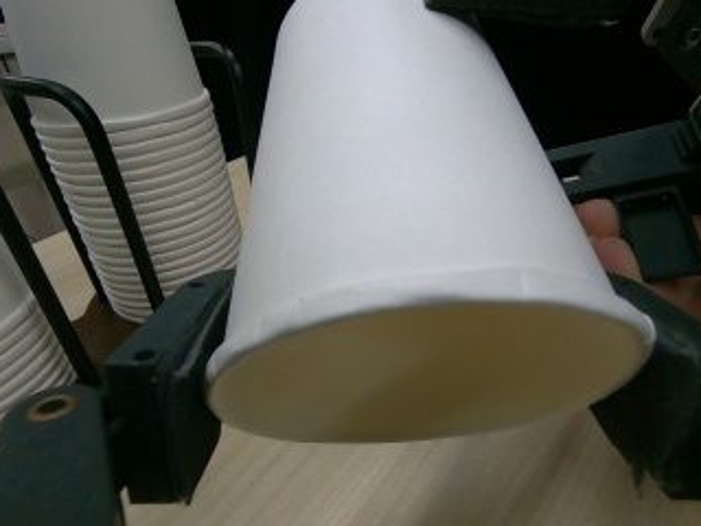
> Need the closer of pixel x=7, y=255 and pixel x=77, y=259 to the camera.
pixel x=7, y=255
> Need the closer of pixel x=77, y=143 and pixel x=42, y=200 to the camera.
pixel x=77, y=143
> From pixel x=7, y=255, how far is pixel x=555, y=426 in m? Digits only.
0.215
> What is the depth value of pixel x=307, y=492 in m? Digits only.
0.166
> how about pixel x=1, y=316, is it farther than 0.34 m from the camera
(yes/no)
No.
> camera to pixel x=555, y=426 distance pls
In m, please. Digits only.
0.178
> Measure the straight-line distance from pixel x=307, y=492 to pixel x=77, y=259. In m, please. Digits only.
0.245
